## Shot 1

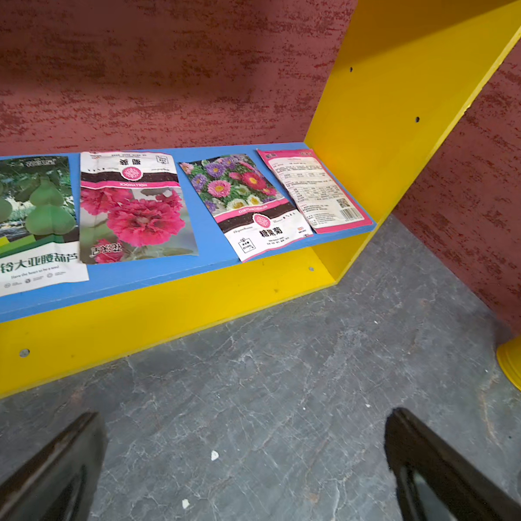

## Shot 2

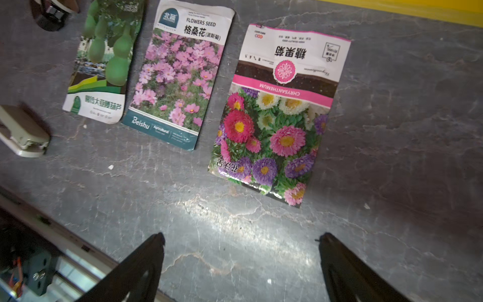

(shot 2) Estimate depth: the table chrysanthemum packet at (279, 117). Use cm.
Roughly 18.9 cm.
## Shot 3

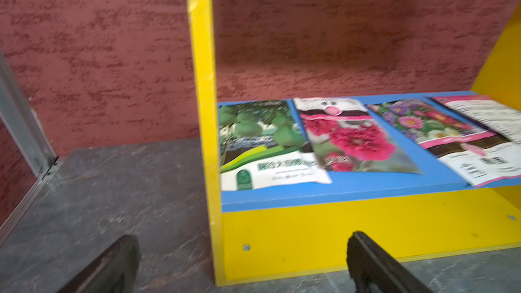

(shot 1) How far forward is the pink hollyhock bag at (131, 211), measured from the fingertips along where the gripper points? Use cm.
Roughly 24.5 cm.
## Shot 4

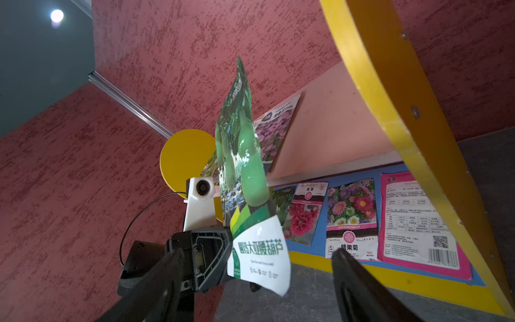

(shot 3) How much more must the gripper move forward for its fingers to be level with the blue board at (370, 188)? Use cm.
Roughly 10.4 cm.
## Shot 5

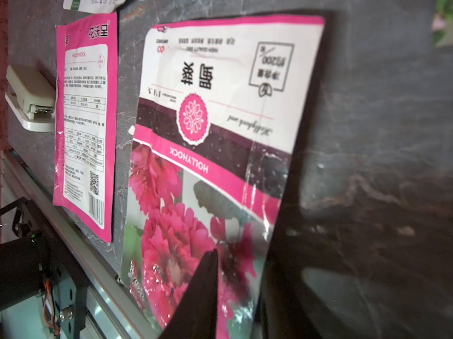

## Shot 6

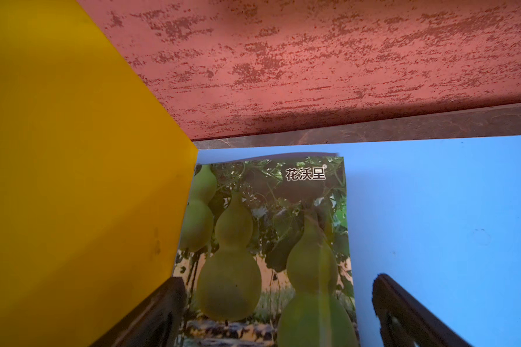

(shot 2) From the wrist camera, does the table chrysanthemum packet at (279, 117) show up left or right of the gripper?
Right.
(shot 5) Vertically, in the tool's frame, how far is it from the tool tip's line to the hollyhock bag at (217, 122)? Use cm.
4.9 cm up.
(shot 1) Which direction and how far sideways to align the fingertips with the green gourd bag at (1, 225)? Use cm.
22.5 cm left.
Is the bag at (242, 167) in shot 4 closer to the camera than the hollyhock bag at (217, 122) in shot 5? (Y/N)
N.
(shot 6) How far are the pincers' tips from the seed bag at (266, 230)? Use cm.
Roughly 3.5 cm.
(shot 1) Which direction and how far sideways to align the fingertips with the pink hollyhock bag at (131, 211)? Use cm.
12.2 cm left.
